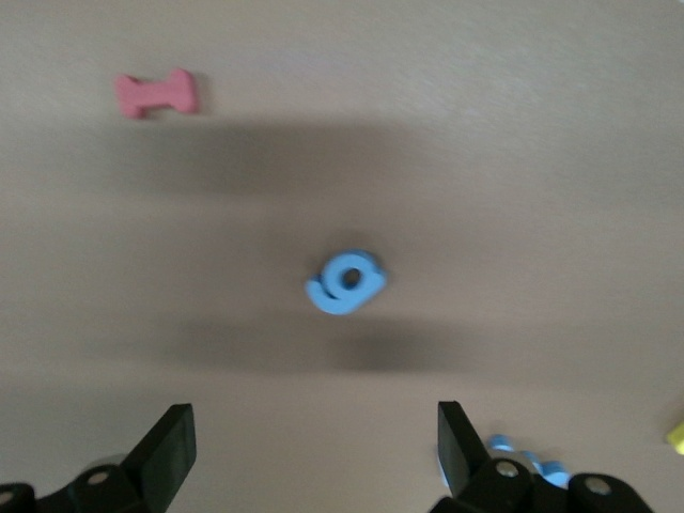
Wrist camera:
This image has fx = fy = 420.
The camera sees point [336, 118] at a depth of 17 centimeters.
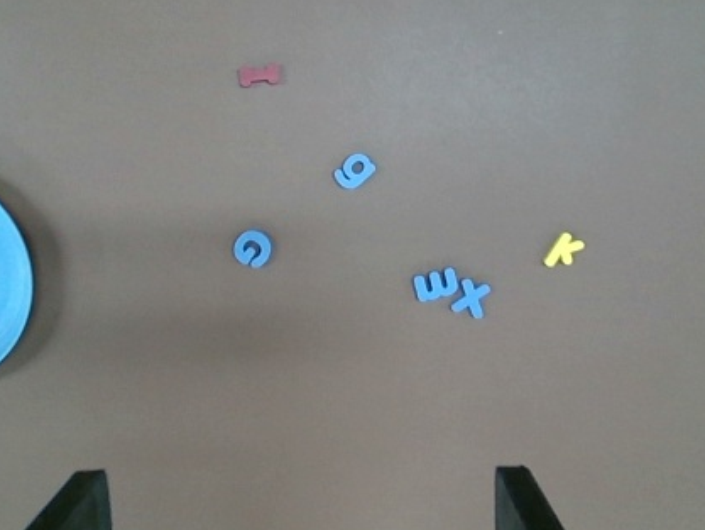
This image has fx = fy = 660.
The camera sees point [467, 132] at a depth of 56 centimeters.
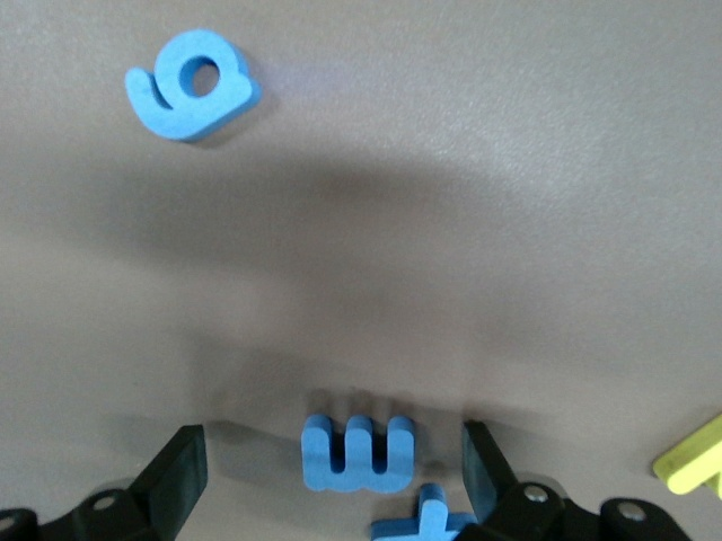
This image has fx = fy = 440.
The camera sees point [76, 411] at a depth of 15 centimeters.
